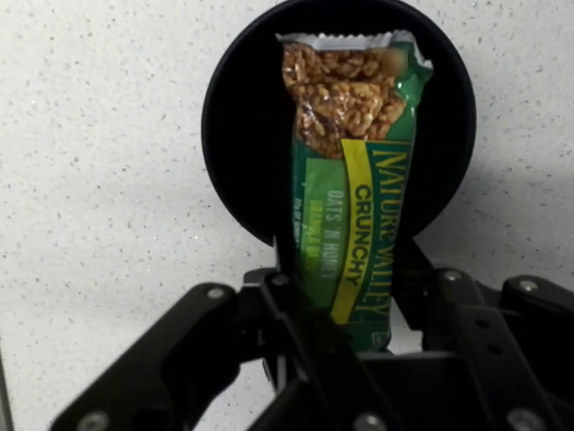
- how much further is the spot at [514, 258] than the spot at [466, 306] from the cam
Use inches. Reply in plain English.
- The spot at [514, 258] is farther by 6.7in.
